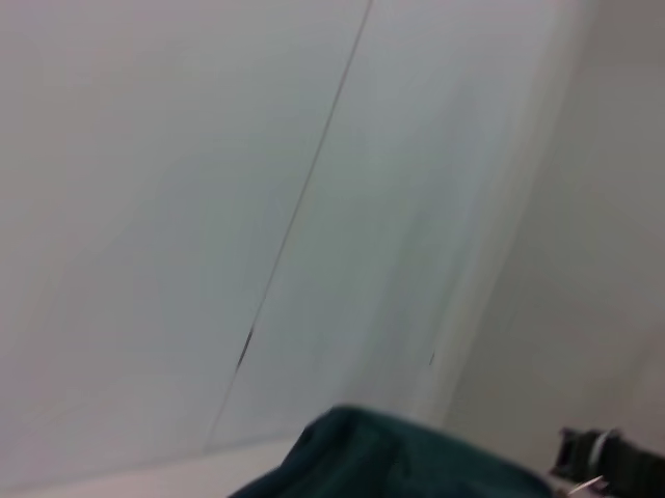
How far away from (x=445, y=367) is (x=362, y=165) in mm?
803

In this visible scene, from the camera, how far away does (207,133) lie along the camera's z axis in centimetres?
52.2

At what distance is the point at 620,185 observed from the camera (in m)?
1.619

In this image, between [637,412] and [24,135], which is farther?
[637,412]

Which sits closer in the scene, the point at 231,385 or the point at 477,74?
the point at 231,385

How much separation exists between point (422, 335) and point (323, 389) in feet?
1.247

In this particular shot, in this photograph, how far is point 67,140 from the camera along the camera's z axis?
0.410 metres

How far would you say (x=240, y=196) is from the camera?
585 mm

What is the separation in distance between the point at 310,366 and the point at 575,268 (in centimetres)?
104.3

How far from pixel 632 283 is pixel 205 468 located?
1.289 metres

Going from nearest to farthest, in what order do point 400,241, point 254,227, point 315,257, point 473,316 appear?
point 254,227 → point 315,257 → point 400,241 → point 473,316

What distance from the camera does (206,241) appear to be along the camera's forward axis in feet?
1.845

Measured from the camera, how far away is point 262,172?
1.979ft

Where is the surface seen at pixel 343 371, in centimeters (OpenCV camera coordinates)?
(2.6, 17.7, 93.3)

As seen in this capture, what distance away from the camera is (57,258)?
431 mm

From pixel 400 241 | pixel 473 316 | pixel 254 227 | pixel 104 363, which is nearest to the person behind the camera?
pixel 104 363

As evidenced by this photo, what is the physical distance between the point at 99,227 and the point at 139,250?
0.157 ft

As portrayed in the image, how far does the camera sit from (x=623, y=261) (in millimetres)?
1596

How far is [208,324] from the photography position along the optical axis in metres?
0.603

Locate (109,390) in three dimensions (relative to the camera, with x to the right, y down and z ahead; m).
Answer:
(-0.175, 0.113, 0.516)

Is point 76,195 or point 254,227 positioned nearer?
point 76,195

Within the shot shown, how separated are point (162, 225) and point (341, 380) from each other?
50.0 centimetres

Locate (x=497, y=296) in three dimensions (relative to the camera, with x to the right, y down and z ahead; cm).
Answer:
(45.5, 11.8, 168.6)
